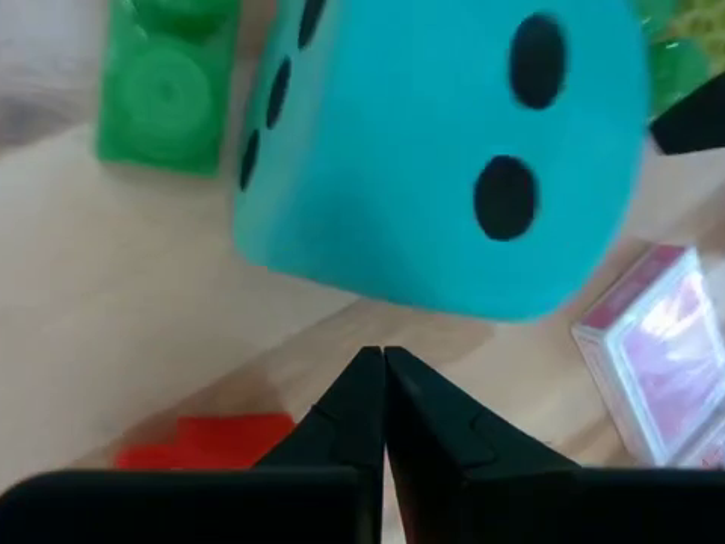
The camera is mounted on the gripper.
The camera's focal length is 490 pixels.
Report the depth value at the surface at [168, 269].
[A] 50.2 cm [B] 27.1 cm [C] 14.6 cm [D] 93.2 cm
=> C
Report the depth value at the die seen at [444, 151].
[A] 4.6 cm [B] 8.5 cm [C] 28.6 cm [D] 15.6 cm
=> B
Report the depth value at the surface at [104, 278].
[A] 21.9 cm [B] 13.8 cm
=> B
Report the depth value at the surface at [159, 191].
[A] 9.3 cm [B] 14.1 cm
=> B
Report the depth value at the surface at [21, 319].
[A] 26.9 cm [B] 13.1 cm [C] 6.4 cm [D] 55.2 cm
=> B
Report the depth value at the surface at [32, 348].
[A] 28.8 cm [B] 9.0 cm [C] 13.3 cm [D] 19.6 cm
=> C
